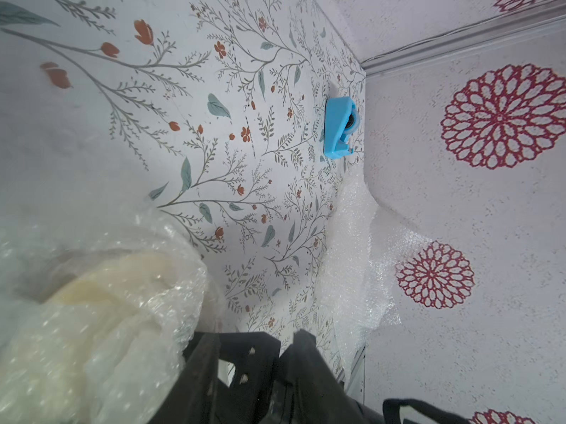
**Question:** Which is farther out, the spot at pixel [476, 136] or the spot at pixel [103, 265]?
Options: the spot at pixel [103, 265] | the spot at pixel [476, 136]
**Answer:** the spot at pixel [476, 136]

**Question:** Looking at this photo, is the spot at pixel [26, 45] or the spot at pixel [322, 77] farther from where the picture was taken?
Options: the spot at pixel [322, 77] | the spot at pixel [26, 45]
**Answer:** the spot at pixel [322, 77]

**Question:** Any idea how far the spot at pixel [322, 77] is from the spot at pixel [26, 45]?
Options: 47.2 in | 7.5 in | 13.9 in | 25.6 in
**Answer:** 13.9 in

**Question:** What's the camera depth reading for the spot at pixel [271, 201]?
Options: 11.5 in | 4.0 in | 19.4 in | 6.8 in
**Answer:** 11.5 in

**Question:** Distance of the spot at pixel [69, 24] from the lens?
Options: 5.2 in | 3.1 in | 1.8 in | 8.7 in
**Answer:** 5.2 in

